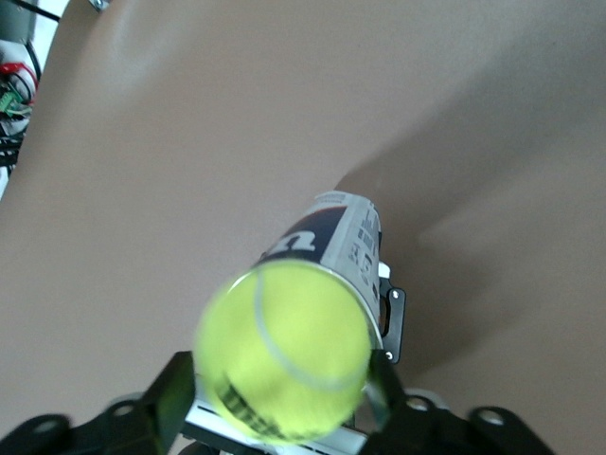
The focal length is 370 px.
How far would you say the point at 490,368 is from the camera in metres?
0.341

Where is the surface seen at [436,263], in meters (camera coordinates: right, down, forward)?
(0.118, 0.031, 0.332)

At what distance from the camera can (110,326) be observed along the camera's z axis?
1.569 ft

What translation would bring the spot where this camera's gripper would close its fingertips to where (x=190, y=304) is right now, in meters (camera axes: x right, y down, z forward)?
(-0.122, 0.028, 0.262)

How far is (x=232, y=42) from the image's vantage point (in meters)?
0.332

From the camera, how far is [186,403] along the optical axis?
5.60 inches

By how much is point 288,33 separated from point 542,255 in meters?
0.288

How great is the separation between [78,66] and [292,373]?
41.3 cm

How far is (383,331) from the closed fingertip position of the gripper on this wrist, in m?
0.140

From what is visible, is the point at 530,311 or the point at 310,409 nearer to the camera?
the point at 310,409

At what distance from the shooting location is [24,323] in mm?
535

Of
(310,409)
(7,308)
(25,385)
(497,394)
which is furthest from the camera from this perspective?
(25,385)

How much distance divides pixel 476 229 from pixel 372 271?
0.189 m

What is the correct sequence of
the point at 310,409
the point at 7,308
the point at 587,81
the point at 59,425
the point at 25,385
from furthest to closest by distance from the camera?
1. the point at 25,385
2. the point at 7,308
3. the point at 587,81
4. the point at 310,409
5. the point at 59,425

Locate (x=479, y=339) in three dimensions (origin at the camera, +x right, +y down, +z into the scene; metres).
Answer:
(0.162, 0.103, 0.338)

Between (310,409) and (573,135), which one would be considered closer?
(310,409)

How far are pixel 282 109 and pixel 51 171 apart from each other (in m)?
0.303

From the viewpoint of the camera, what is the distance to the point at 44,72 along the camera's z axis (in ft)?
1.311

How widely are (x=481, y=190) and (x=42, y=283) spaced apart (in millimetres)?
556

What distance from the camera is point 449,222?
0.322 meters

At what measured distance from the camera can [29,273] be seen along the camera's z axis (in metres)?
0.502

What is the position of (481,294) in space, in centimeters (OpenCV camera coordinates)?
(15.9, 5.9, 32.9)

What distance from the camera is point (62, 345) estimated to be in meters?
0.520

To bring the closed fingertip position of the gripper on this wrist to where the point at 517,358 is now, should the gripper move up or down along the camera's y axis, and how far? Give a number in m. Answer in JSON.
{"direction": "down", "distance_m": 0.059}

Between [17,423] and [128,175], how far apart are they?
0.514 m

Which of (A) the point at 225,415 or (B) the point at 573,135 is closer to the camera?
(A) the point at 225,415

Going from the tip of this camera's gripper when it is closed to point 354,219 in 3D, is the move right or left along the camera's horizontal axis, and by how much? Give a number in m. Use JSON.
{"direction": "right", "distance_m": 0.038}
